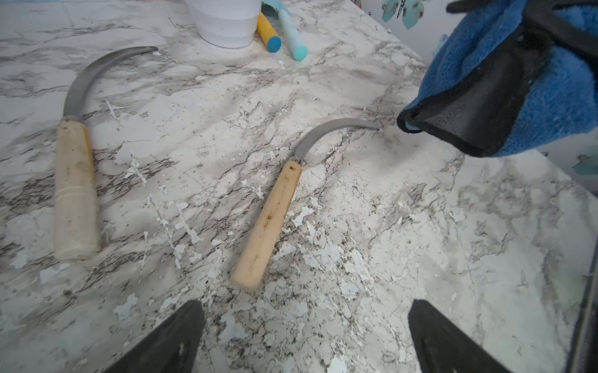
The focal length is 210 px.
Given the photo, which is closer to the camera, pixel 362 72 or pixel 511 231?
pixel 511 231

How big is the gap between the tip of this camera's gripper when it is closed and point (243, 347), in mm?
94

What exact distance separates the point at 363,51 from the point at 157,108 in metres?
0.39

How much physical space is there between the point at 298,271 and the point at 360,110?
250mm

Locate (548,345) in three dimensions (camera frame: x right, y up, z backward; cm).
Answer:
(24.1, -14.2, -20.4)

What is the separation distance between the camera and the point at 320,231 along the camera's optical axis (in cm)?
21.3

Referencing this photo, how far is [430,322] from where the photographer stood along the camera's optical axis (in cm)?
8.1

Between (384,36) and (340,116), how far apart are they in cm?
32.4

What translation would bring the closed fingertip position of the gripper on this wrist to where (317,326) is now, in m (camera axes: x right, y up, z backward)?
(0.013, -0.054, -0.076)

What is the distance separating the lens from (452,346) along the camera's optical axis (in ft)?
0.23

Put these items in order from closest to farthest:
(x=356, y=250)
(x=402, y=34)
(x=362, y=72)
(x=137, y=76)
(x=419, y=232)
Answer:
(x=356, y=250) → (x=419, y=232) → (x=137, y=76) → (x=362, y=72) → (x=402, y=34)

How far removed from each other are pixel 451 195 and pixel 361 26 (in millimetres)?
427

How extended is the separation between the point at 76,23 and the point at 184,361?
438 millimetres

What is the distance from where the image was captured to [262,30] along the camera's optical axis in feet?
1.12

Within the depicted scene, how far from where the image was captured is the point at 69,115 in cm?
20.6

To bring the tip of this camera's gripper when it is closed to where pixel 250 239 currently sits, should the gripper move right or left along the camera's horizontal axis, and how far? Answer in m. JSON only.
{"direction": "left", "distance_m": 0.042}

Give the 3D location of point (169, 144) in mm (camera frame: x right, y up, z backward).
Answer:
(-143, 46, -226)

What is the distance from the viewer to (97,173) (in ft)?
0.64

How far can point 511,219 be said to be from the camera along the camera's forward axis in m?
0.28

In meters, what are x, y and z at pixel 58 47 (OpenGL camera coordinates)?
(-0.303, 0.167, -0.262)

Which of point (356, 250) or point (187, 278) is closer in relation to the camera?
point (187, 278)

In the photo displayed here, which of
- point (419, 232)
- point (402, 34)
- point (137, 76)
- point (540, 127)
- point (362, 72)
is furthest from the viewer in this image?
point (402, 34)

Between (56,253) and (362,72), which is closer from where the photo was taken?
(56,253)

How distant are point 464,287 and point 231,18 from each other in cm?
42.4

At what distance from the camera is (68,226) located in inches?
5.82

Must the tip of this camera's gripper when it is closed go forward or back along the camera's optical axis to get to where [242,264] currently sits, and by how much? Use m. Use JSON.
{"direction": "forward", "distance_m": 0.064}

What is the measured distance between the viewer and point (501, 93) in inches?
6.01
